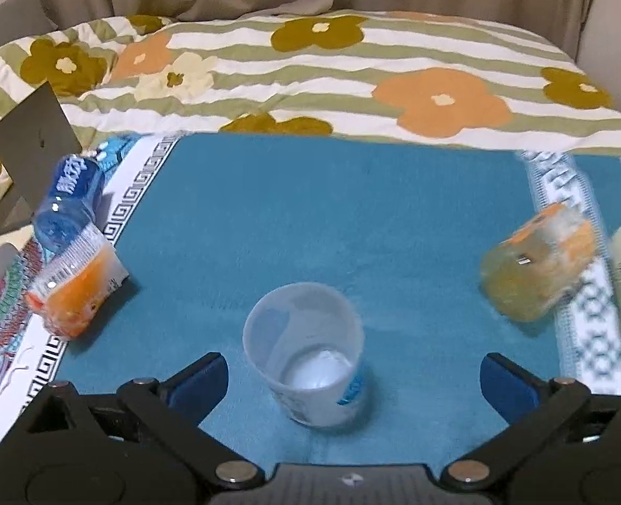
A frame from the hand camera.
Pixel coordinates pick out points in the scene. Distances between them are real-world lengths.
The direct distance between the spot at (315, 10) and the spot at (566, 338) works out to 1198 mm.
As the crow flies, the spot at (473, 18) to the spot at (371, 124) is 862 mm.
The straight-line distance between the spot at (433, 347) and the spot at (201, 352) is 163 mm.
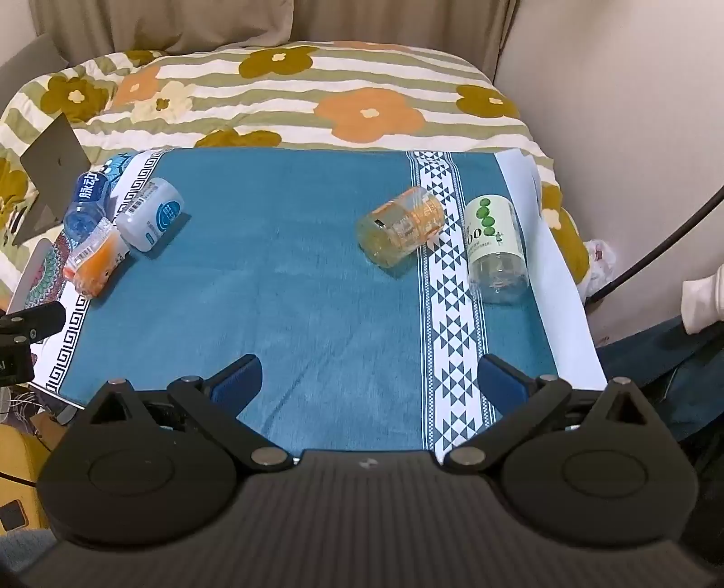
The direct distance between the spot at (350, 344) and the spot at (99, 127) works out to 1145 mm.
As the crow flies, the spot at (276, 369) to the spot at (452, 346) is 170 mm.
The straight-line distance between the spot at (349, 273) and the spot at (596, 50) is 947 mm.
